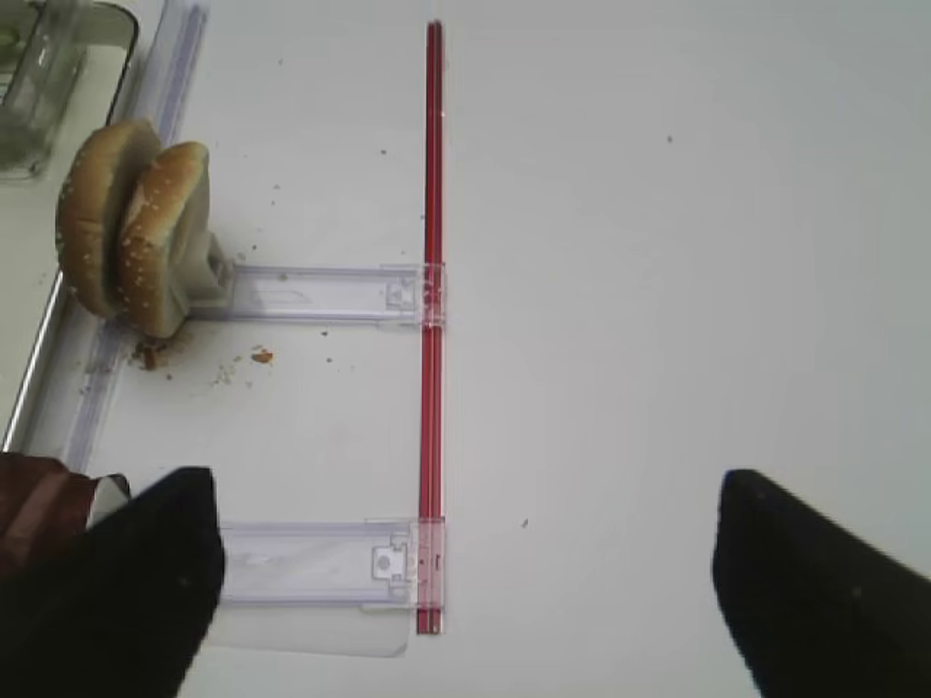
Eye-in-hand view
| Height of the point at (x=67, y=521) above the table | 5.7 cm |
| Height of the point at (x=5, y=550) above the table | 6.6 cm |
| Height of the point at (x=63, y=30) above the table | 3.8 cm |
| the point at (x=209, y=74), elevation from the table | 0.0 cm |
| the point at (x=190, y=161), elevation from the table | 8.2 cm |
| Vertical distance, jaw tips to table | 21.1 cm |
